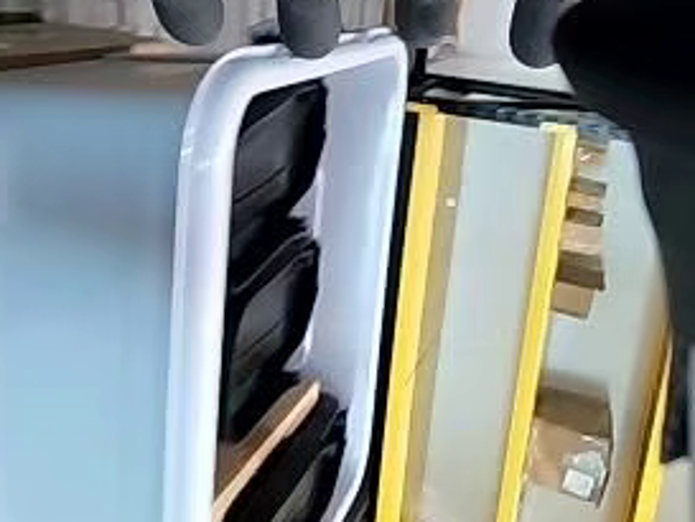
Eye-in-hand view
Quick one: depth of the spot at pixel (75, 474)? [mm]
The camera is 521 millimeters from the spot at pixel (75, 474).
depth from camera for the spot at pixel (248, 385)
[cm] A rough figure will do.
About 63 centimeters from the camera.
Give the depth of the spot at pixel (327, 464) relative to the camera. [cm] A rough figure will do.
Roughly 79 centimeters.
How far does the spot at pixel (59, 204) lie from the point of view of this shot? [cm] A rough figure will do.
Roughly 46 centimeters.
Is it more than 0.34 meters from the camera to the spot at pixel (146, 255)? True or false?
true
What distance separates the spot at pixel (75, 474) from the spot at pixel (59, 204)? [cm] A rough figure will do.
Around 18 centimeters.
